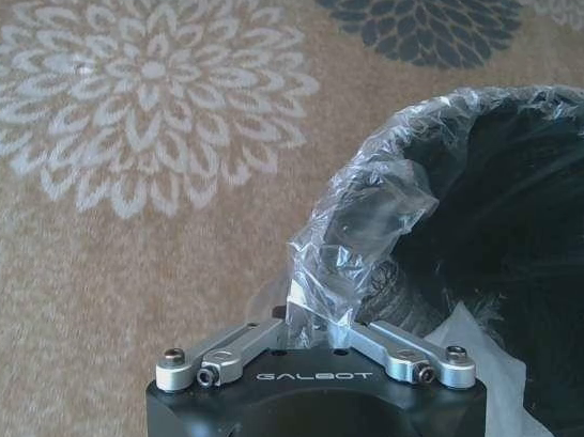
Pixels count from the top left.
Give the depth of the point at (6,358) relative to the camera. Measure in cm.
39.8 cm
Give me the range from the camera to the point at (13,184). Measure in cm.
47.1 cm
Please compare the point at (227,77) and the point at (471,100) and say which is nearer to the camera.
The point at (471,100)
which one closer to camera, the point at (13,1) or the point at (143,240)?
The point at (143,240)
depth of the point at (346,49)
Measure in cm.
64.3 cm
Say how far the point at (13,184) is from the point at (227,77). Measure in cm.
30.2 cm
